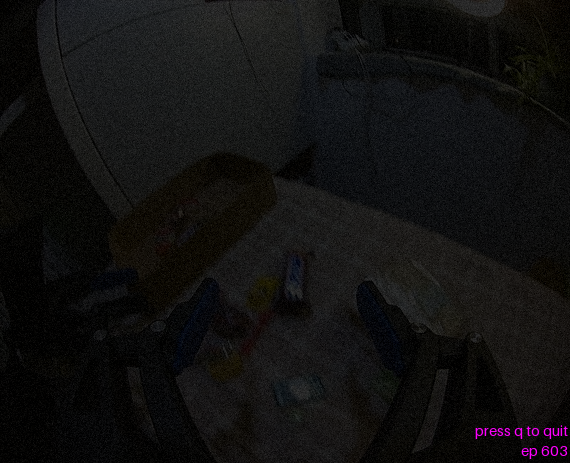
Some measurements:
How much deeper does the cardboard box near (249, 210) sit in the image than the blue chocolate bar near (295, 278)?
0.078 metres
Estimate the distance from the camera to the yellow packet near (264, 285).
0.244 metres
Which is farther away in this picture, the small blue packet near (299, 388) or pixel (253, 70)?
pixel (253, 70)
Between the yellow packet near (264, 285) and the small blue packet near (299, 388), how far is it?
0.122 metres
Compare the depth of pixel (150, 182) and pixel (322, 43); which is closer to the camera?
pixel (150, 182)
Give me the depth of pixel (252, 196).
0.299 metres
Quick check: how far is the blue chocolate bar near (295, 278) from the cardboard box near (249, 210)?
0.125 metres
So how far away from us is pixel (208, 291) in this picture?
0.100 metres
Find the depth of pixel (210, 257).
0.283 metres
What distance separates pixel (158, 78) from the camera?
0.289 metres
